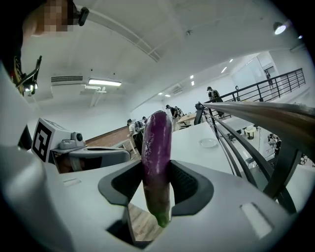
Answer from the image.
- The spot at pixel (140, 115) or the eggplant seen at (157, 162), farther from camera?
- the spot at pixel (140, 115)
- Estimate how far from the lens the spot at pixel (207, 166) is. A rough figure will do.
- 0.3 meters
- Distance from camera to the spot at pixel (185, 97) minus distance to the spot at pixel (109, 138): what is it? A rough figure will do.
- 3.9 meters
